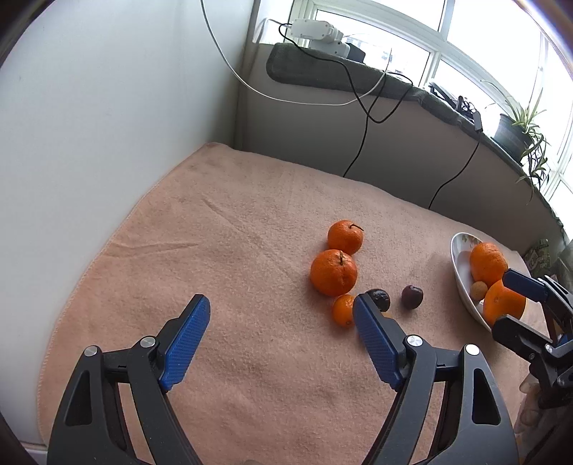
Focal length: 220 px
In the comparison between the large orange near (333, 268) and the peach cloth near (277, 386), the closer to the camera is the peach cloth.
The physical width of the large orange near (333, 268) comes out to 4.1cm.
From the peach cloth near (277, 386) to the large orange near (333, 268) it is 10.1cm.
